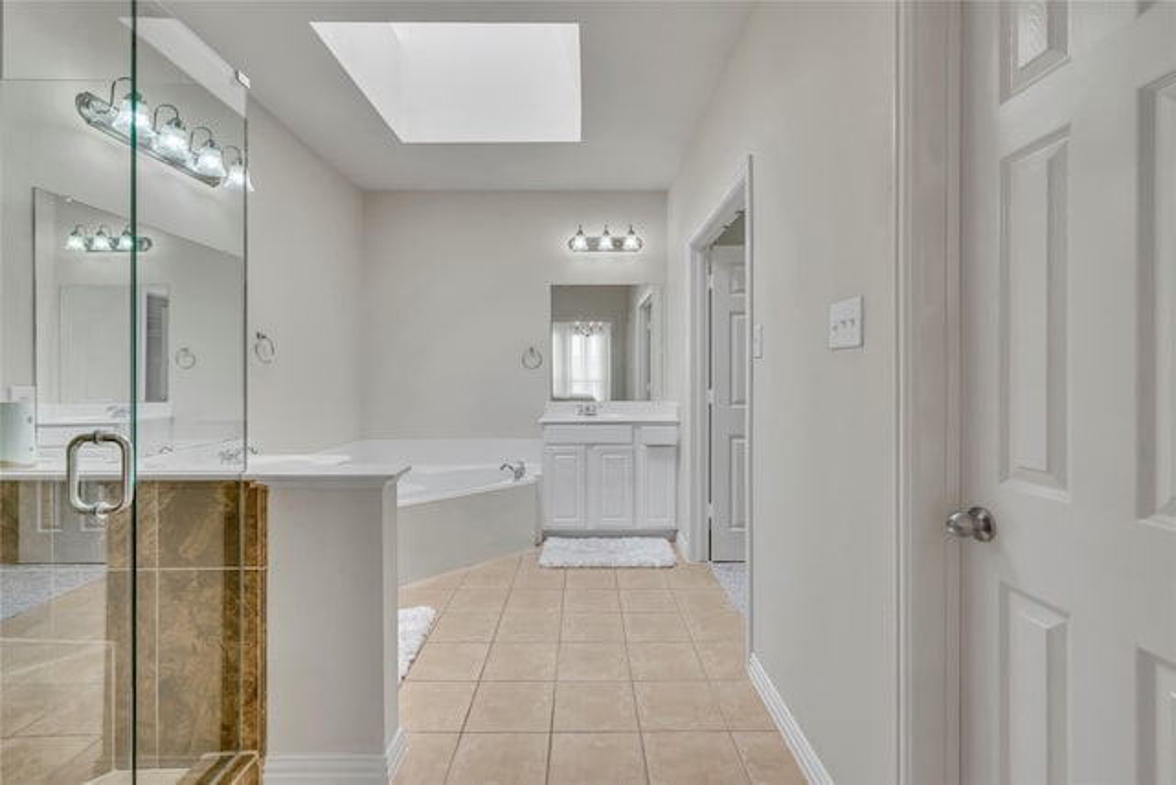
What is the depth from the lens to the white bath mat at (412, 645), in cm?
274.1
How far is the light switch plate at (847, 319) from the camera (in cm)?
152.1
